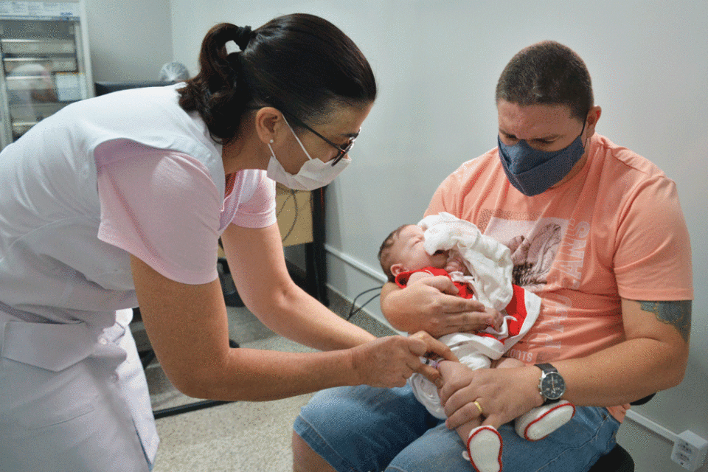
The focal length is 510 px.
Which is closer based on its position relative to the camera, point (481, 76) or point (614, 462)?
point (614, 462)

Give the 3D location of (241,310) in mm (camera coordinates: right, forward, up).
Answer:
(-749, 3396, -494)

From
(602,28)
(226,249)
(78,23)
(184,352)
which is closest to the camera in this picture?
(184,352)

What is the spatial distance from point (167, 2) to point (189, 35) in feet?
2.25

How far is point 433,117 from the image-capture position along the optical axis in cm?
240

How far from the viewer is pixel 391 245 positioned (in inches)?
62.4

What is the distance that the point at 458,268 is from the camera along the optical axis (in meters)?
1.48

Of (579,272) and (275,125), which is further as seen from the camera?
(579,272)

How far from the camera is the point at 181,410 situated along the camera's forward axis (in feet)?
7.52

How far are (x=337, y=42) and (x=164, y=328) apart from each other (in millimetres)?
611

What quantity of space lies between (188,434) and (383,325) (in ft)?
3.91

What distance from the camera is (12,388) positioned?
0.98m

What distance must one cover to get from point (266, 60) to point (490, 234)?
840mm

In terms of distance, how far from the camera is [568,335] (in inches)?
49.9

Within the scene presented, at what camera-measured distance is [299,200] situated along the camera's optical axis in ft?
10.5

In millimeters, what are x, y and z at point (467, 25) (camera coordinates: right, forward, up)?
(472, 2111, 872)

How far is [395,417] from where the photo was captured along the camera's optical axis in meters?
1.29

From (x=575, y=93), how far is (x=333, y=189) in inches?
86.5

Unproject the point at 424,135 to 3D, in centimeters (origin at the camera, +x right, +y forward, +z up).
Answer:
(34, 248, 49)

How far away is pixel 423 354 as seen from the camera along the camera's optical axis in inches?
45.9

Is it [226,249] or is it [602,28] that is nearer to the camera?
[226,249]

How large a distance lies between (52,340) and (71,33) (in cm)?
448

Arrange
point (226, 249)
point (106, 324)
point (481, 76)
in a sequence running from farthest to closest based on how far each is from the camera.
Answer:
1. point (481, 76)
2. point (226, 249)
3. point (106, 324)
